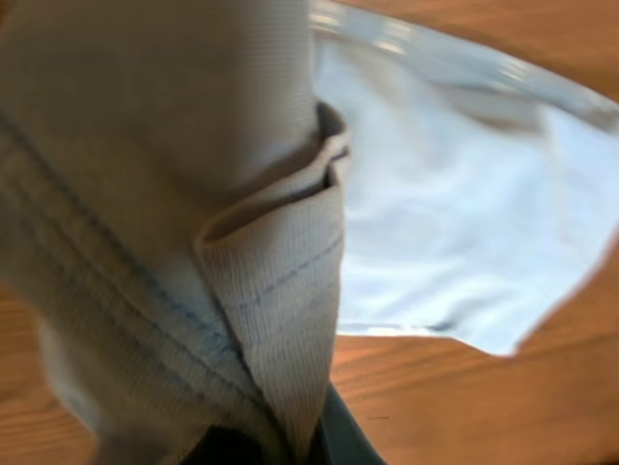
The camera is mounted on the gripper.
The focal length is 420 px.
Q: Give me the range from the camera to pixel (472,176). Tell me briefly.
A: Approximately 23.2 centimetres.
Q: Less than 60 centimetres between the lens and pixel (525,382)?
A: Yes
Q: Quick sanity check: pixel (321,80) more than 14 centimetres out from the camera?
A: Yes
Q: Find the distance between pixel (546,175) and the camera. Tell me briefly.
A: Close to 24.3 centimetres.
